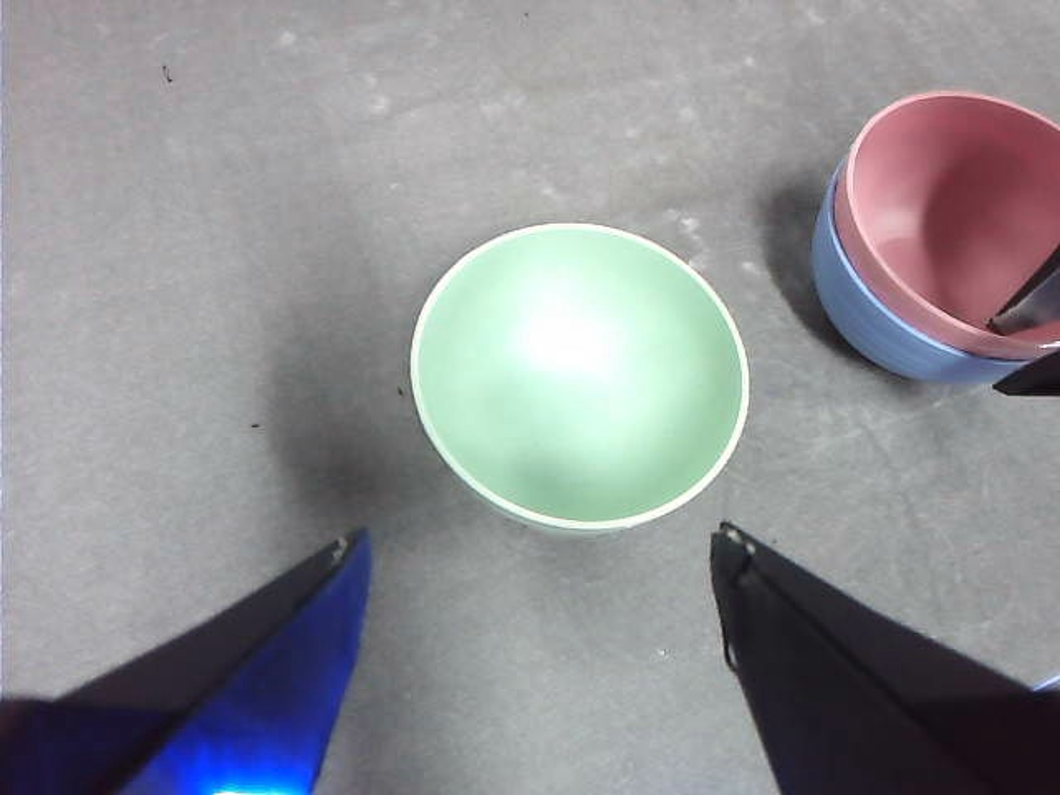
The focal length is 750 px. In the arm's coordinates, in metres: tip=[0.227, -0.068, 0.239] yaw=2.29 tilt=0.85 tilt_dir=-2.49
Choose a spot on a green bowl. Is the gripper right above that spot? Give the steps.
Green bowl: pixel (580, 363)
Going straight down, the gripper lands at: (505, 703)
Error right in the image ≈ 0.038 m
Error up in the image ≈ 0.171 m
Image right, in the arm's axes = (cos(yaw), sin(yaw)) = (cos(2.29), sin(2.29)) = (-0.659, 0.752)
Image up, in the arm's axes = (-sin(yaw), cos(yaw)) = (-0.752, -0.659)
Move = error right × image right + error up × image up = 0.038 × (-0.659, 0.752) + 0.171 × (-0.752, -0.659) = (-0.154, -0.084) m
New position = tip + move = (0.227, -0.068) + (-0.154, -0.084) = (0.073, -0.152) m
Length of the move = √((-0.154)² + (-0.084)²) = 0.175 m
Lined up (within 0.02 m)? 0.175 ≥ 0.02, so no
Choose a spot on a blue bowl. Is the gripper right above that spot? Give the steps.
Blue bowl: pixel (870, 327)
Going straight down, the gripper lands at: (505, 703)
Error right in the image ≈ 0.179 m
Error up in the image ≈ 0.171 m
Image right, in the arm's axes = (cos(yaw), sin(yaw)) = (cos(2.29), sin(2.29)) = (-0.659, 0.752)
Image up, in the arm's axes = (-sin(yaw), cos(yaw)) = (-0.752, -0.659)
Move = error right × image right + error up × image up = 0.179 × (-0.659, 0.752) + 0.171 × (-0.752, -0.659) = (-0.247, 0.022) m
New position = tip + move = (0.227, -0.068) + (-0.247, 0.022) = (-0.020, -0.046) m
Length of the move = √((-0.247)² + 0.022²) = 0.248 m
Lined up (within 0.02 m)? 0.248 ≥ 0.02, so no
